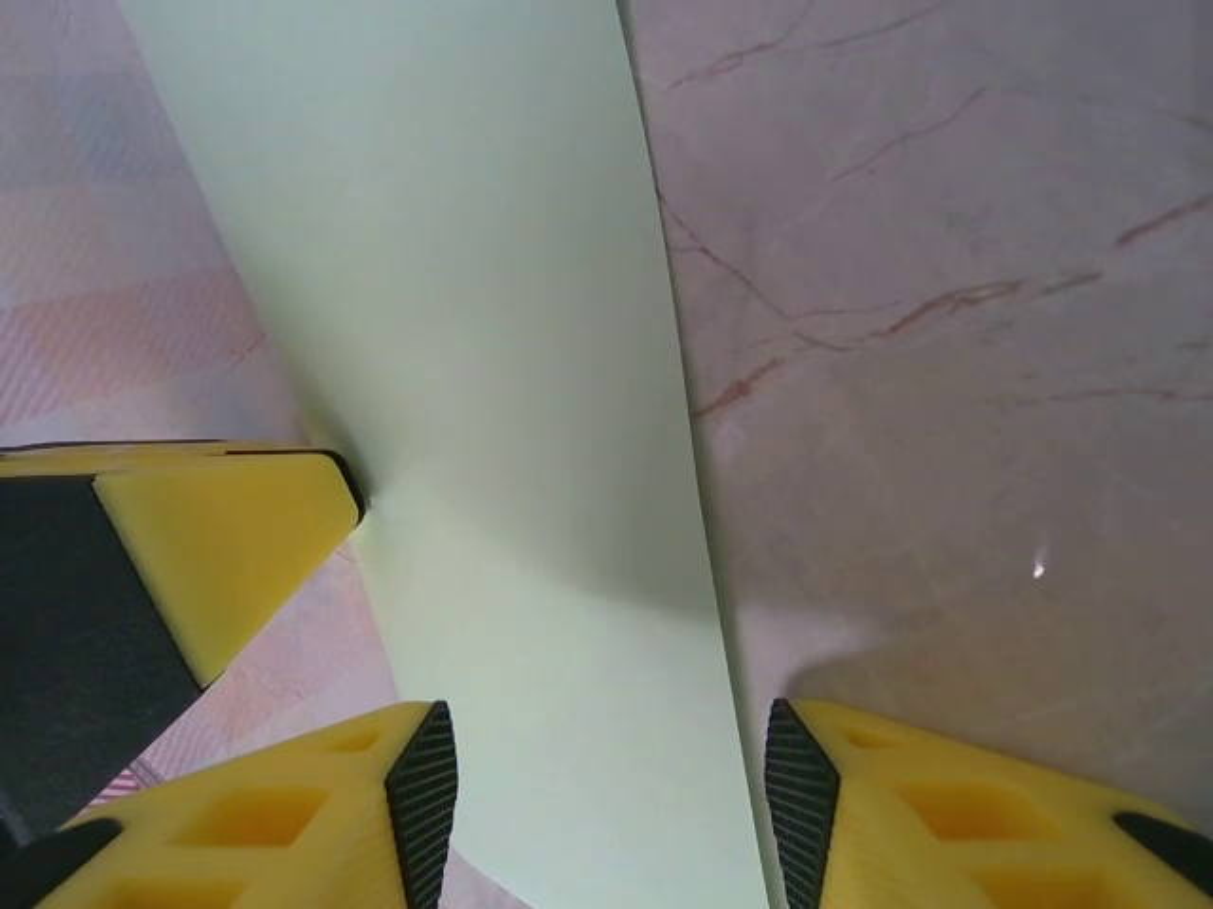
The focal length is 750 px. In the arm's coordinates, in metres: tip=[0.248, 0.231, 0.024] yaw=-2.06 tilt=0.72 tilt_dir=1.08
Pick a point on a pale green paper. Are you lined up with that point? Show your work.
Pale green paper: at (423, 171)
Going straight down, the gripper lands at: (680, 674)
Offset right in the image ~ -0.044 m
Offset up in the image ~ 0.063 m
Image right, in the arm's axes = (cos(yaw), sin(yaw)) = (cos(-2.06), sin(-2.06)) = (-0.470, -0.883)
Image up, in the arm's axes = (-sin(yaw), cos(yaw)) = (0.883, -0.470)
Move = offset right * image right + offset up * image up = -0.044 * (-0.470, -0.883) + 0.063 * (0.883, -0.470) = (0.076, 0.009) m
Goal = tip + move = (0.248, 0.231) + (0.076, 0.009) = (0.324, 0.240) m
Length of the move = sqrt(0.076**2 + 0.009**2) = 0.077 m
Lined up (within 0.02 m)? 0.077 >= 0.02, so no
